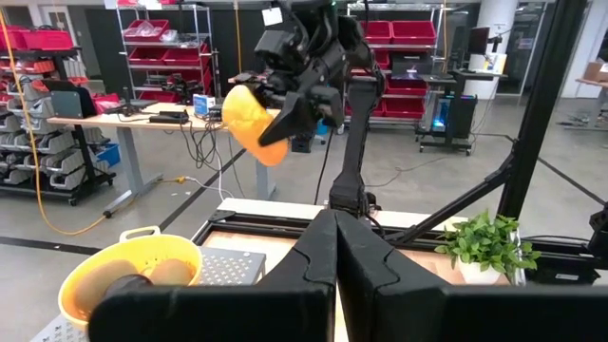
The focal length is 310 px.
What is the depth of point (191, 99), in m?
2.674
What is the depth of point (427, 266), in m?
0.709
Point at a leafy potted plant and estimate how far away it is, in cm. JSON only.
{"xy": [480, 247], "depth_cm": 58.9}
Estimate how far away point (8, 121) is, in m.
2.394
